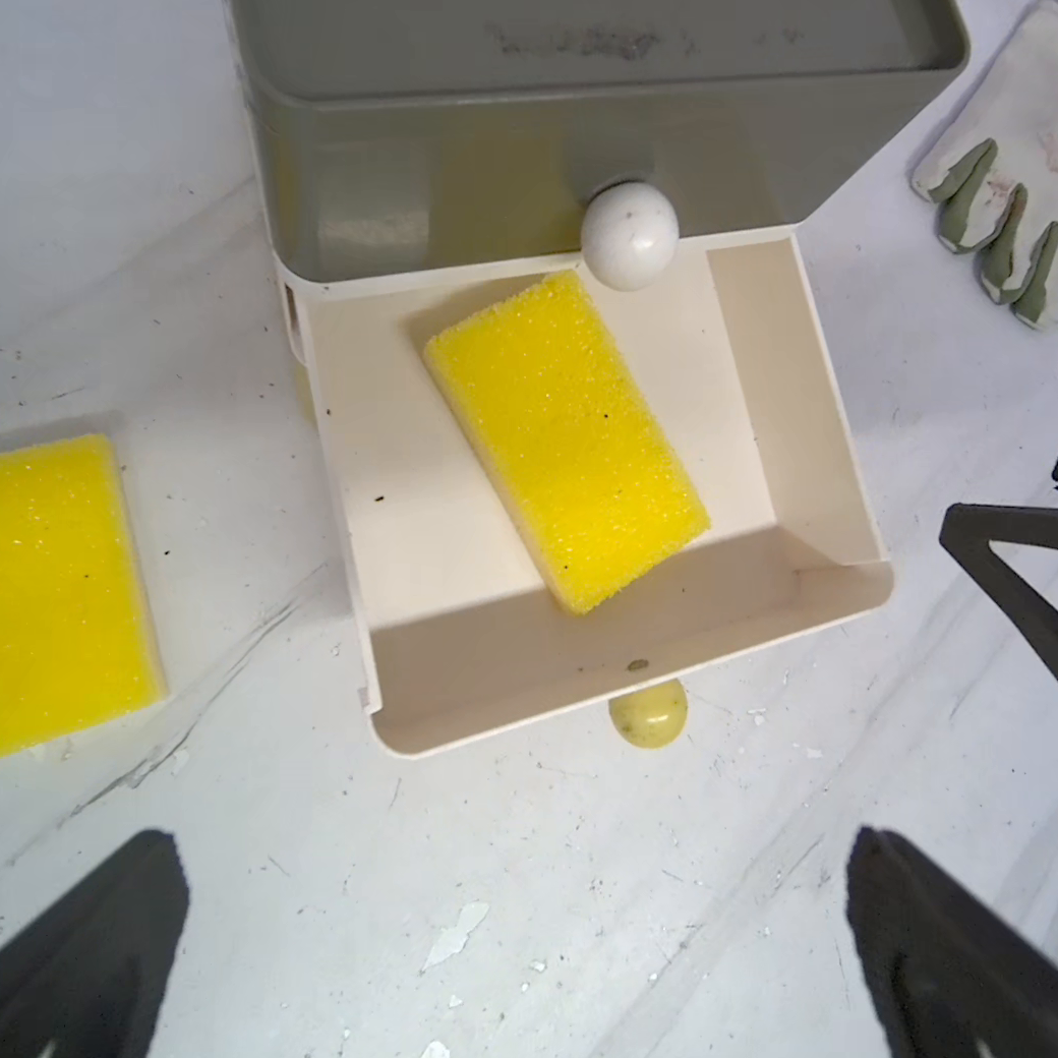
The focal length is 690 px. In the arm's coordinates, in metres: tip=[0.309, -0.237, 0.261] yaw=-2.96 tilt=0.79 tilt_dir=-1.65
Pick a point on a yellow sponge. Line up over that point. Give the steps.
Yellow sponge: at (530, 369)
Spot straight below the gripper: (392, 744)
Error right in the image ≈ 0.039 m
Error up in the image ≈ 0.136 m
Image right, in the arm's axes = (cos(yaw), sin(yaw)) = (cos(-2.96), sin(-2.96)) = (-0.984, -0.181)
Image up, in the arm's axes = (-sin(yaw), cos(yaw)) = (0.181, -0.984)
Move = error right × image right + error up × image up = 0.039 × (-0.984, -0.181) + 0.136 × (0.181, -0.984) = (-0.014, -0.141) m
Goal = tip + move = (0.309, -0.237) + (-0.014, -0.141) = (0.295, -0.378) m
Length of the move = √((-0.014)² + (-0.141)²) = 0.142 m
Already lined up (within 0.02 m)? 0.142 ≥ 0.02, so no
